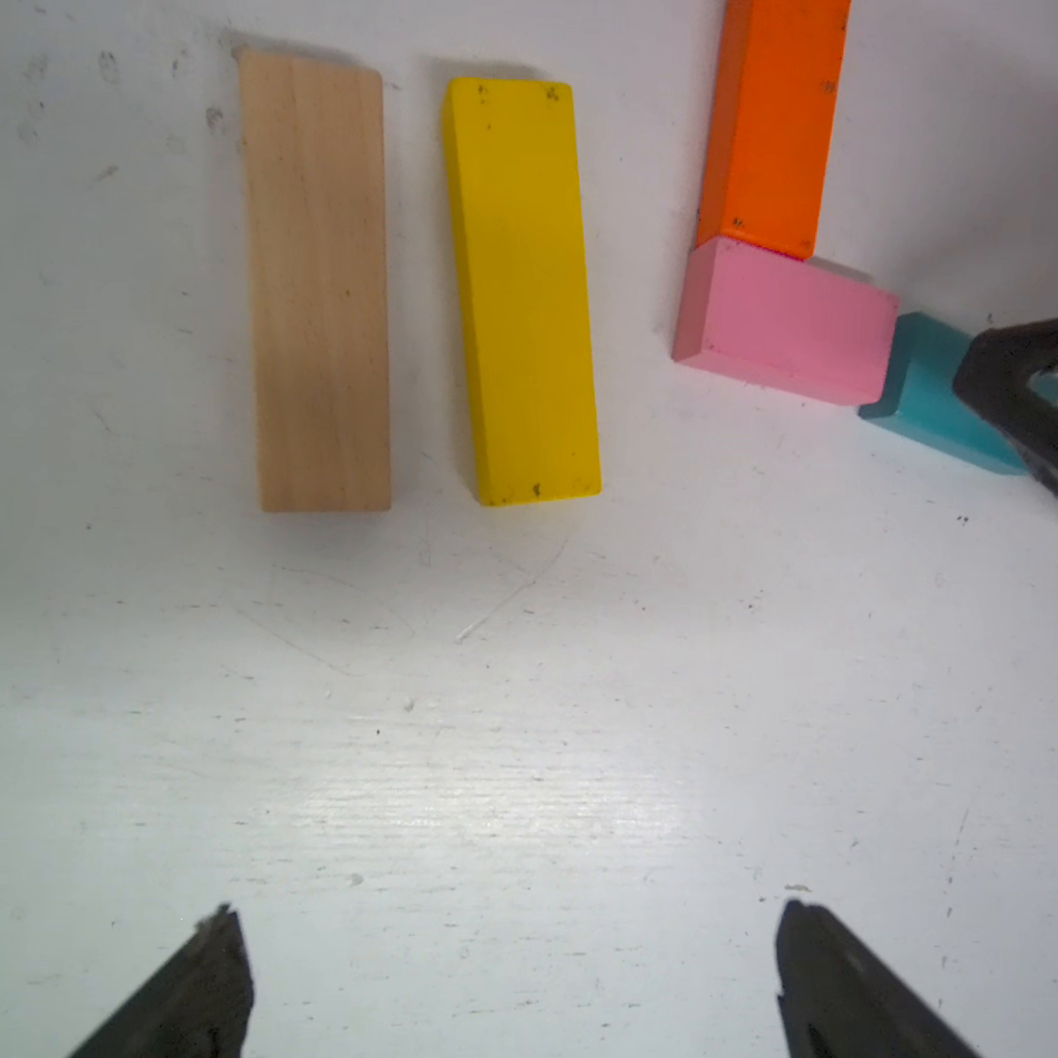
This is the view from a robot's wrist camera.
[request] In this picture, how far from the camera is the yellow block @ column 520, row 290?
[reply] Approximately 153mm.
[request] In this picture, how far from the camera is the tan block @ column 321, row 282?
[reply] Approximately 143mm.
[request] How wide is the tan block @ column 321, row 282, so I know how far to open the claw?
[reply] Probably around 30mm.
[request] What's the yellow block @ column 520, row 290's width?
[reply] It measures about 31mm.
[request] Estimate how far the tan block @ column 321, row 282 lies from the yellow block @ column 520, row 290 in the physical scene.
[reply] Best guess: 45mm.
